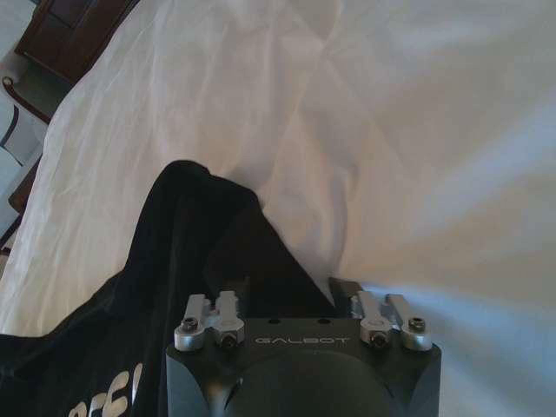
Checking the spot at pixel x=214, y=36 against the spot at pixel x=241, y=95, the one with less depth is the spot at pixel x=241, y=95.
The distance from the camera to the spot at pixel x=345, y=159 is 24 centimeters.
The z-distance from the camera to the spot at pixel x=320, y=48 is 31 centimeters.
